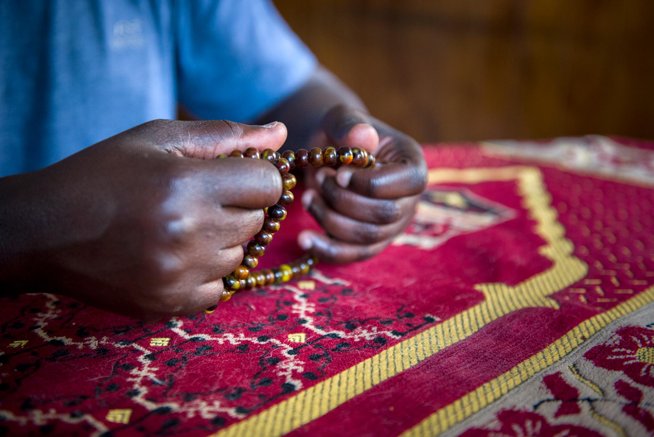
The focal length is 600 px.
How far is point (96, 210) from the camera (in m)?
0.262
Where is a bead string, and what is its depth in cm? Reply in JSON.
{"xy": [279, 214], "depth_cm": 30.3}
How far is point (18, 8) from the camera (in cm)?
44.9
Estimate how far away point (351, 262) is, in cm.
39.5
